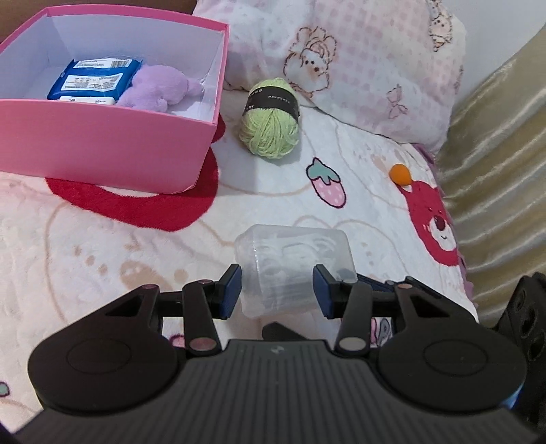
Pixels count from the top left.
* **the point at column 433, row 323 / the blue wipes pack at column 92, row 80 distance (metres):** 0.39
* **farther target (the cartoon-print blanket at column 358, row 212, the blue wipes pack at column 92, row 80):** cartoon-print blanket
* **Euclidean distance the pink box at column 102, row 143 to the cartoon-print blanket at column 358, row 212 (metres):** 0.34
